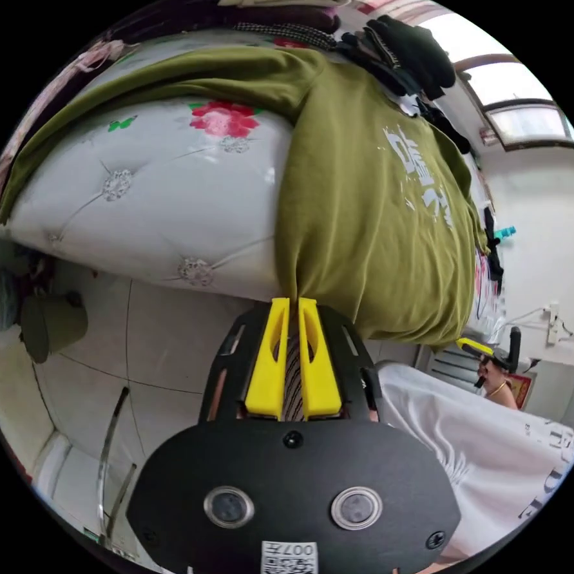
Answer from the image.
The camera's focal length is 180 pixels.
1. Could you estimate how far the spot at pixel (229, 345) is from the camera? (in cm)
roughly 8.2 centimeters
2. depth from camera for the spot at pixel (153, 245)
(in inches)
roughly 5.0 inches
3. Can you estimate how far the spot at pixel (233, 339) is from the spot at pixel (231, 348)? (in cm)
roughly 0.6 centimeters
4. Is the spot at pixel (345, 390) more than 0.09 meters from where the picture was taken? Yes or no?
no
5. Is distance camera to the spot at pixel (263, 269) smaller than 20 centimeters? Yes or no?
yes
